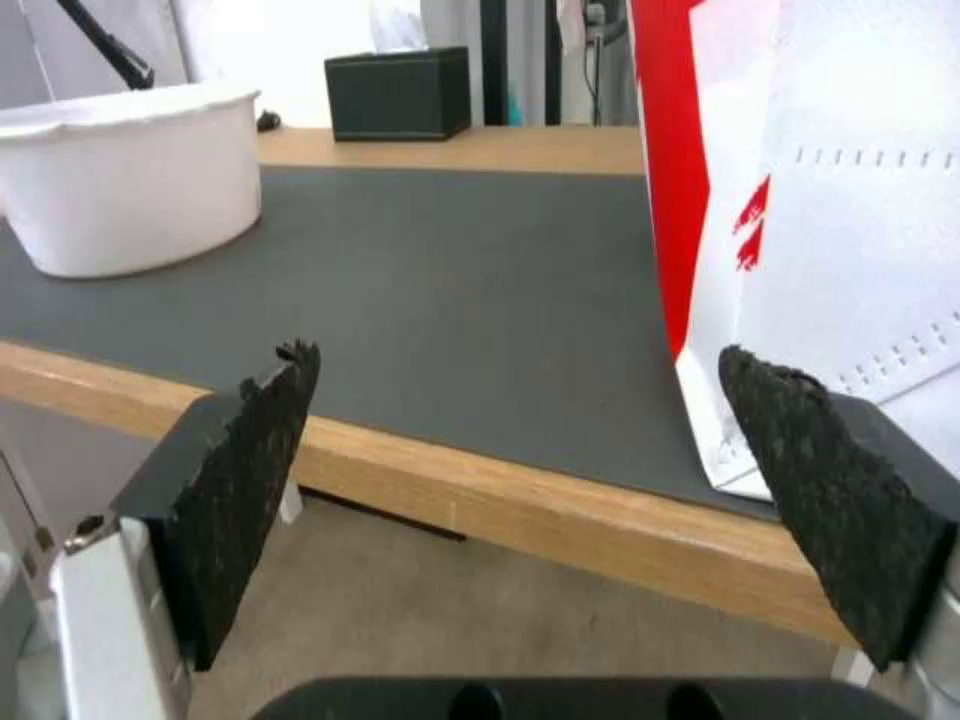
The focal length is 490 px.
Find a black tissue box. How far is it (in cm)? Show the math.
Location: (398, 96)
Edges: (329, 102), (469, 91)
Size in pixels = sqrt((469 - 329)**2 + (102 - 91)**2) = 140 px
Actual size ~ 22.3 cm
Distance from the camera = focal length * actual size / size in pixels = 490 * 22.3 / 140 = 78.0 cm
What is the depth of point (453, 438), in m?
0.236
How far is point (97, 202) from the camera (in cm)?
36.5
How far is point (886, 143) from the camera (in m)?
0.150
